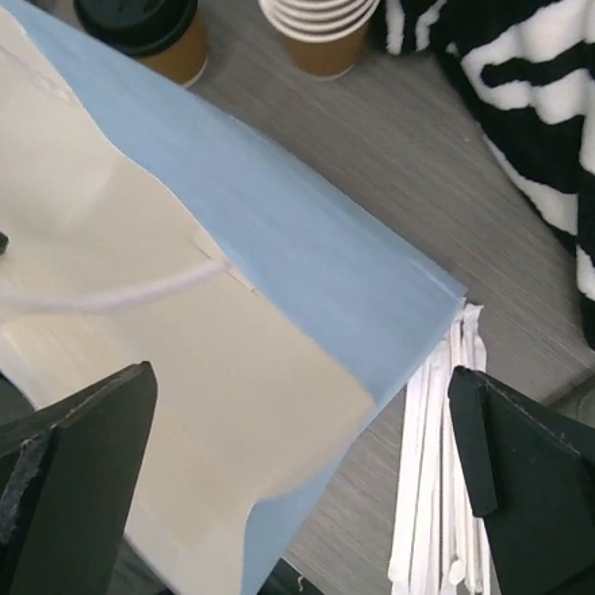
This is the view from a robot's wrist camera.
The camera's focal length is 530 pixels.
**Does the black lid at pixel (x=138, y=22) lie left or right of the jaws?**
Left.

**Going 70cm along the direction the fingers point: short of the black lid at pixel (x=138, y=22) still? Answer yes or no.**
No.

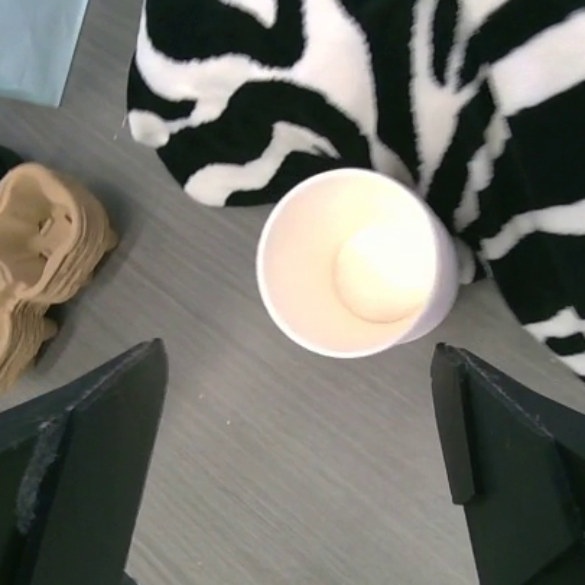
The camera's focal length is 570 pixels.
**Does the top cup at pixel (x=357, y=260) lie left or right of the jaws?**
Right.

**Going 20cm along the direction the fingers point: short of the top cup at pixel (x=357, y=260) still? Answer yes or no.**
No.

